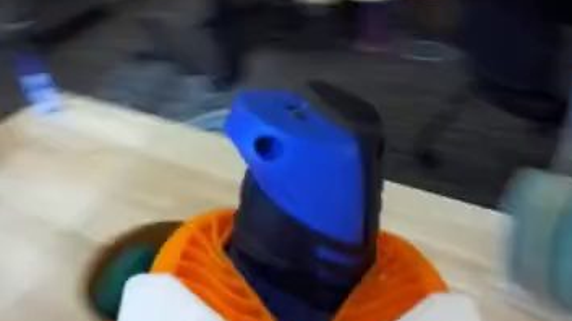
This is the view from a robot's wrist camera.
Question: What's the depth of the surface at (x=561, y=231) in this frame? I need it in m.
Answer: 0.520 metres

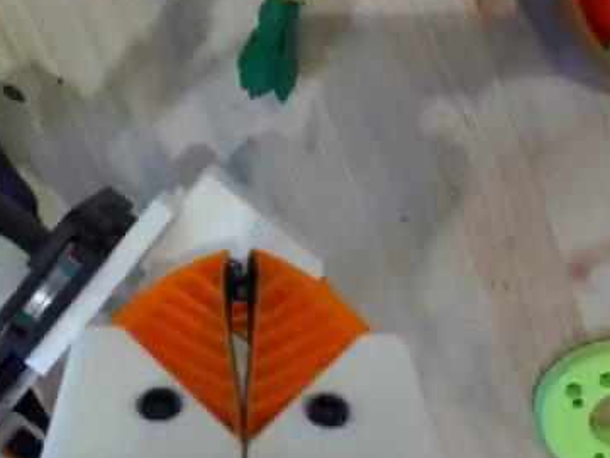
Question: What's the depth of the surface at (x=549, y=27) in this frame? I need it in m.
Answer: 0.296 metres

